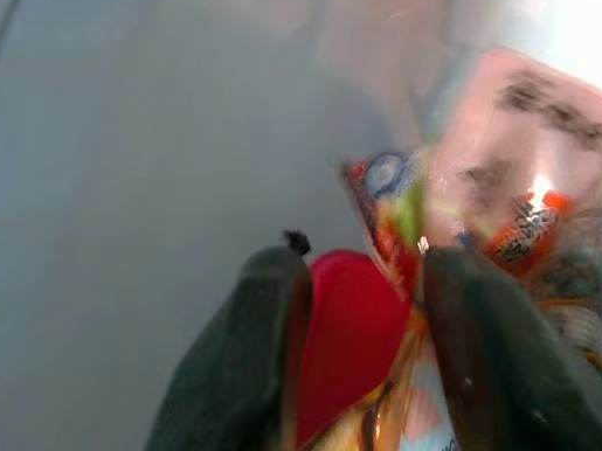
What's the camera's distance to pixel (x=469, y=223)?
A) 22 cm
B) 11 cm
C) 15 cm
B
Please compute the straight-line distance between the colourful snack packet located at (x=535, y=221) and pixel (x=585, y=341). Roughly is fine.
3 cm
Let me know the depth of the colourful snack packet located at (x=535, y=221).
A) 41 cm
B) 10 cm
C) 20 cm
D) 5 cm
B
